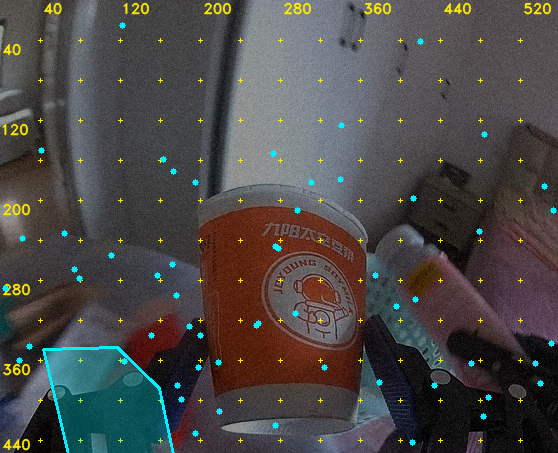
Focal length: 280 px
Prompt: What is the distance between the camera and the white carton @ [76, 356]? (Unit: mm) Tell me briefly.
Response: It's about 161 millimetres away.

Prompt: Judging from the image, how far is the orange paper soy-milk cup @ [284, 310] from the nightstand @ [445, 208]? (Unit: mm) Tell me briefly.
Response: That's roughly 2053 millimetres.

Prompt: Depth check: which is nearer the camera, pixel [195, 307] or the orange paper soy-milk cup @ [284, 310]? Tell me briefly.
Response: The orange paper soy-milk cup @ [284, 310] is closer to the camera.

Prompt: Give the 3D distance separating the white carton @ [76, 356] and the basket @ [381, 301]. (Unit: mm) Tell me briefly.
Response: That's roughly 444 millimetres.

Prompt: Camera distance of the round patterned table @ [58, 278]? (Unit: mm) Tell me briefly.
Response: 256 millimetres from the camera.

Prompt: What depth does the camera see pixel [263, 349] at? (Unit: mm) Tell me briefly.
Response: Approximately 84 millimetres.

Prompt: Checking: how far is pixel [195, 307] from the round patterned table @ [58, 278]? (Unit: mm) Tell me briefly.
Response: 178 millimetres or so.

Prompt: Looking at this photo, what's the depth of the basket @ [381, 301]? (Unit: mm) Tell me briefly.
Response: It's roughly 452 millimetres from the lens.

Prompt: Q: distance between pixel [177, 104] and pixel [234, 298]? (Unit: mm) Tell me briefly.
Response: Close to 579 millimetres.

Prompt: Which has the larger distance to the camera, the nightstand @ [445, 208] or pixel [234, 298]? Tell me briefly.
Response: That's the nightstand @ [445, 208].

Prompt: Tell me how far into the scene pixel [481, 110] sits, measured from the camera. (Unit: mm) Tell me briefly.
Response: Somewhere near 1576 millimetres.

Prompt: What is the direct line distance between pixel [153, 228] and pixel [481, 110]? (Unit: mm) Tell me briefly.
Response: Around 2207 millimetres.

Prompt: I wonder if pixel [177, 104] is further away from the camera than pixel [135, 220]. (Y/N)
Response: N

